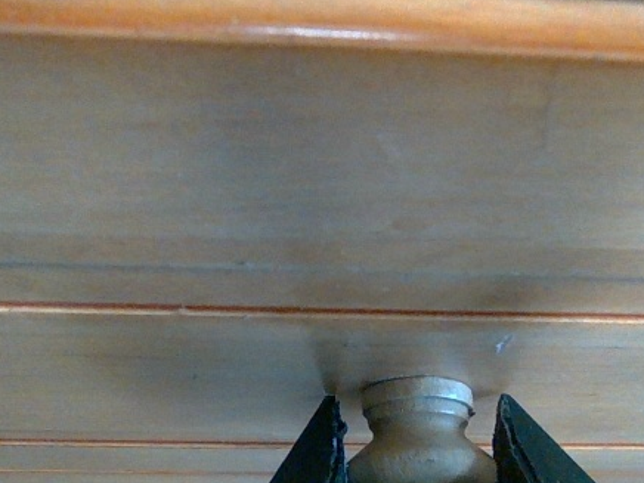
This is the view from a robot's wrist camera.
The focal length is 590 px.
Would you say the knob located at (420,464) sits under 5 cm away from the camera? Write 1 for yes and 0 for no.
0
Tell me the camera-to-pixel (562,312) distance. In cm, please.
7
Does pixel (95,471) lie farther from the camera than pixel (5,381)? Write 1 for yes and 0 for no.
1
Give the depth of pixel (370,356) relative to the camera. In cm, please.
8
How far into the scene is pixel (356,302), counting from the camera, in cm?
7
